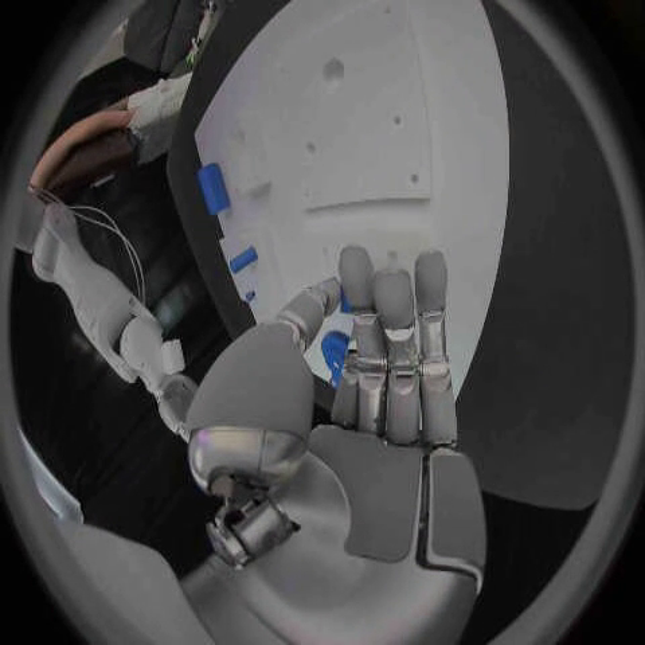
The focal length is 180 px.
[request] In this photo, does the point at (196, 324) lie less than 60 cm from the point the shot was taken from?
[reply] nope
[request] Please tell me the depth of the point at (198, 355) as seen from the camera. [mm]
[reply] 1209 mm or so.
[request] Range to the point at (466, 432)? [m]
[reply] Depth: 0.179 m.
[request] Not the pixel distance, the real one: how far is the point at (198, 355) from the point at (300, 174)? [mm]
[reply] roughly 1474 mm
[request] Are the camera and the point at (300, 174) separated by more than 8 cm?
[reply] yep
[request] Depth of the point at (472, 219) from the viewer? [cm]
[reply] Somewhere near 8.5 cm.
